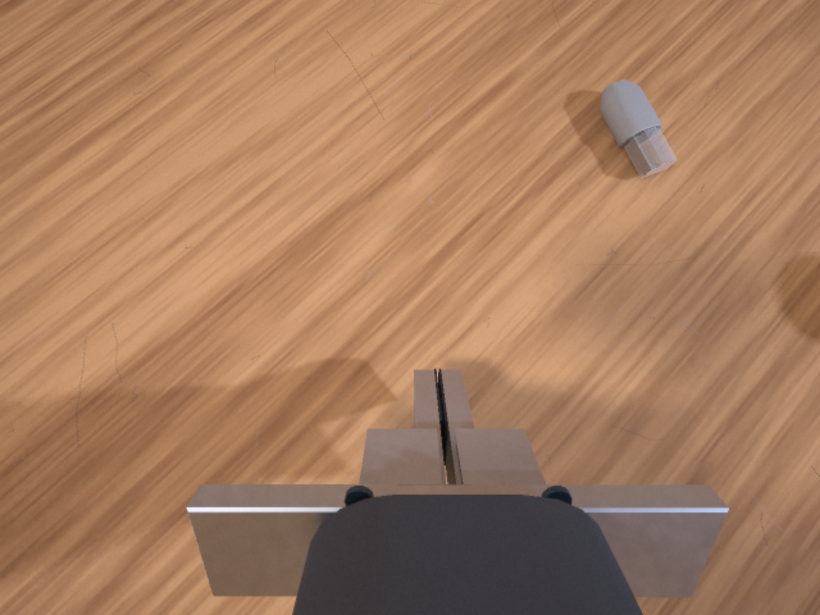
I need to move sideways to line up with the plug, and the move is eight centimetres right.
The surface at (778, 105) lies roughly nineteen centimetres from the fingertips.
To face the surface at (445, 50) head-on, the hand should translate one centimetre right and eleven centimetres up.
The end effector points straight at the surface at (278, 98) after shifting six centimetres left and nine centimetres up.
